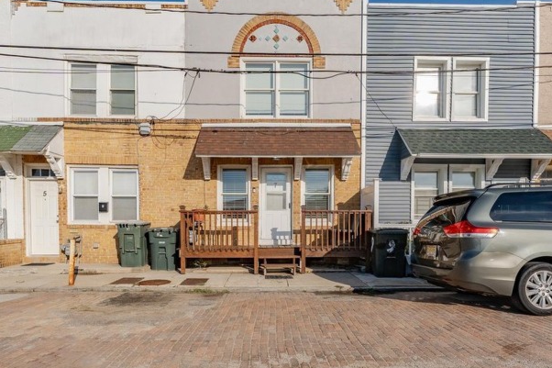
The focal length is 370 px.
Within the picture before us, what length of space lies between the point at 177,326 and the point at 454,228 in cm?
444

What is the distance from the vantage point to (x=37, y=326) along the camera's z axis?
521cm

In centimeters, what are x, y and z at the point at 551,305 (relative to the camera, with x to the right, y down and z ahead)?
(405, 178, 559)

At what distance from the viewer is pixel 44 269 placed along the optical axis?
9.35 metres

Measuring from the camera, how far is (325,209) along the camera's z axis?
32.9ft

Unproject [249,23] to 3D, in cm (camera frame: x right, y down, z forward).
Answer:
(-74, -448, 1051)

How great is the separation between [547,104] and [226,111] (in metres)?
9.01

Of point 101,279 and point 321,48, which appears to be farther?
point 321,48

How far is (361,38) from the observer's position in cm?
1061

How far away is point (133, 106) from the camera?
1060 centimetres

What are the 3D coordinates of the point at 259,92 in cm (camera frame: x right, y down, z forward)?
(-49, -260, 1067)

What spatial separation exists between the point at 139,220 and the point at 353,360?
772 cm

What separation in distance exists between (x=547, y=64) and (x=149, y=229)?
11.9 m

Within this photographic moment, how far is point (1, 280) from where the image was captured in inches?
325

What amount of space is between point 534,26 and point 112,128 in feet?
39.7

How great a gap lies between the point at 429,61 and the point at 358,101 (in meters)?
2.37

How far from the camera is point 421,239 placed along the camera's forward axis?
260 inches

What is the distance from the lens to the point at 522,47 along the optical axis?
35.2ft

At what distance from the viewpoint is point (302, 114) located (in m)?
10.7

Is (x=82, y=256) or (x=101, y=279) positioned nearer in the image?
(x=101, y=279)

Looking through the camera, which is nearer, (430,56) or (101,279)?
(101,279)
